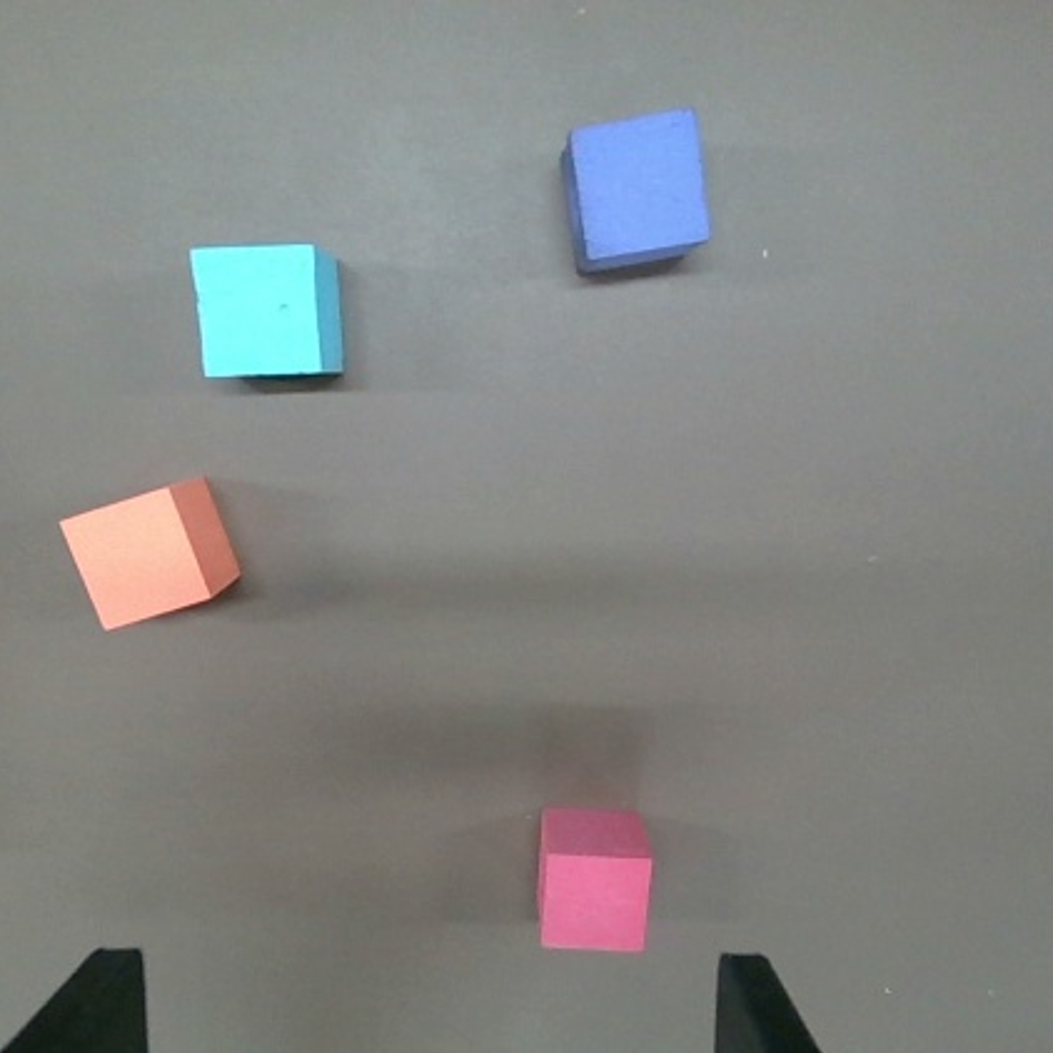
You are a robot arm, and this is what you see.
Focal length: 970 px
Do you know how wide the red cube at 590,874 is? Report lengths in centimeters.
6.2
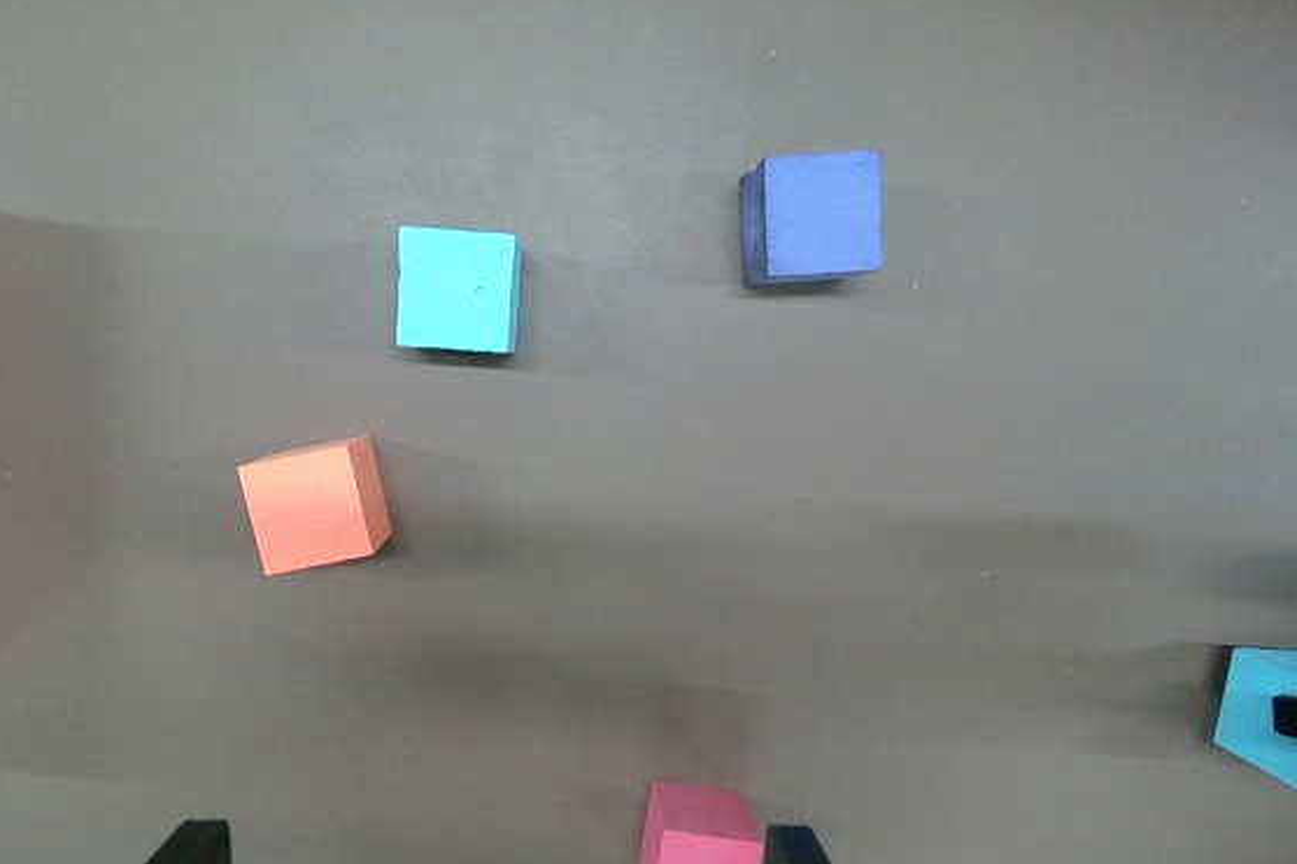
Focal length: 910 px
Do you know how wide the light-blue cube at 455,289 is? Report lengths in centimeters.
5.9
